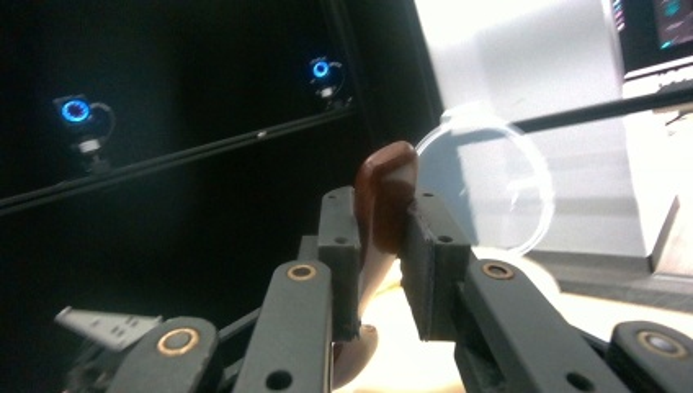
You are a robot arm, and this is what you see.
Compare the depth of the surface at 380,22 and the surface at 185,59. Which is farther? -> surface at 380,22
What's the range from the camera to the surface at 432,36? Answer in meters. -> 1.86
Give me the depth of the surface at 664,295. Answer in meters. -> 1.44
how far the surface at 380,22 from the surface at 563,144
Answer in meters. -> 1.00
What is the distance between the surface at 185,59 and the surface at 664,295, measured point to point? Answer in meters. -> 2.05
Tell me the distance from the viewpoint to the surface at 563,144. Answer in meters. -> 1.61
